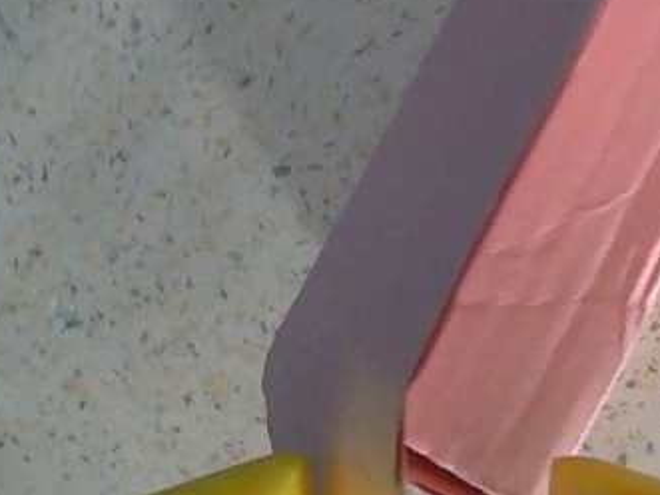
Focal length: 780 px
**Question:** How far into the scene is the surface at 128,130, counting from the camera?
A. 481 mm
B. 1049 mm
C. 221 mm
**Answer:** C. 221 mm

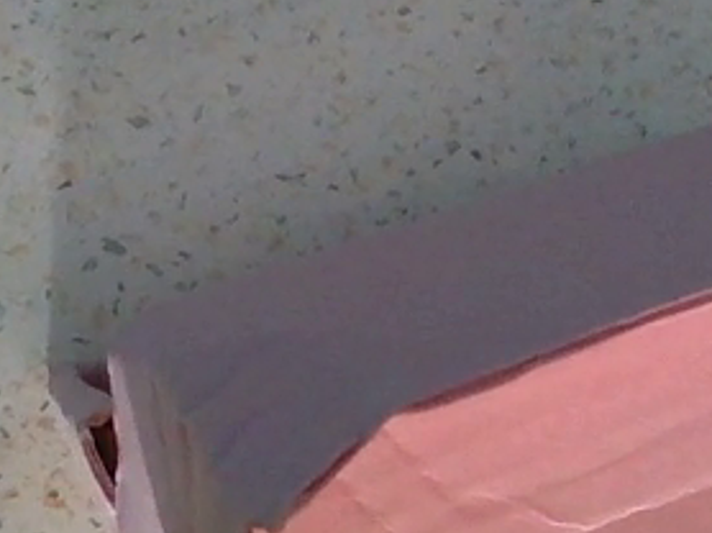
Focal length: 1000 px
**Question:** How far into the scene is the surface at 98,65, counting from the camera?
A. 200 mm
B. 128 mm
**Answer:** A. 200 mm

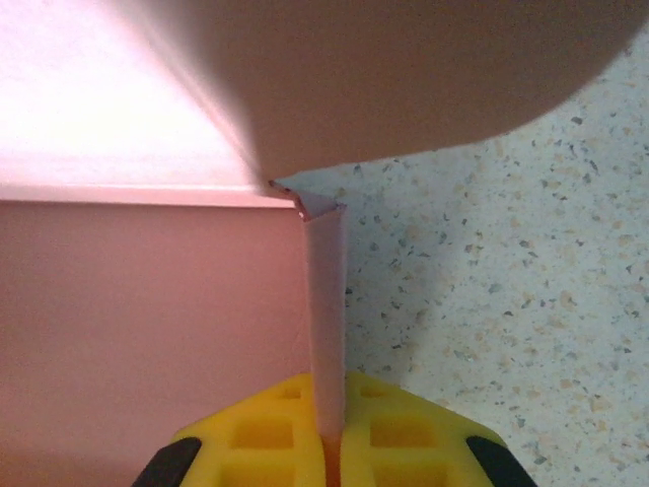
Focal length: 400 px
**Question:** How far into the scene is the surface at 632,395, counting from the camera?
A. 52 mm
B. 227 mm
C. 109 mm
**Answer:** C. 109 mm

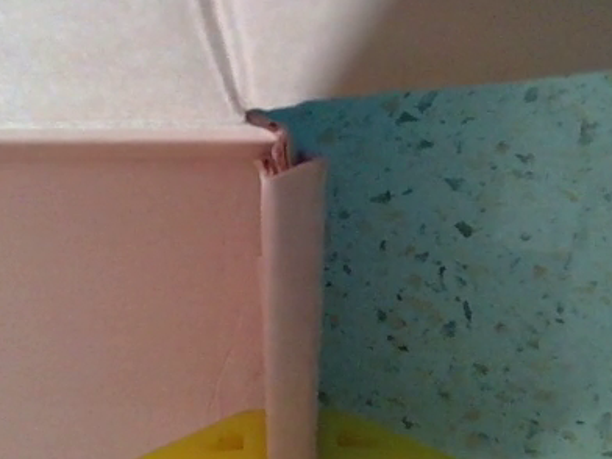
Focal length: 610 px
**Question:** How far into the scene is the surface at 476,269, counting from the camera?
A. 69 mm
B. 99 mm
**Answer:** B. 99 mm

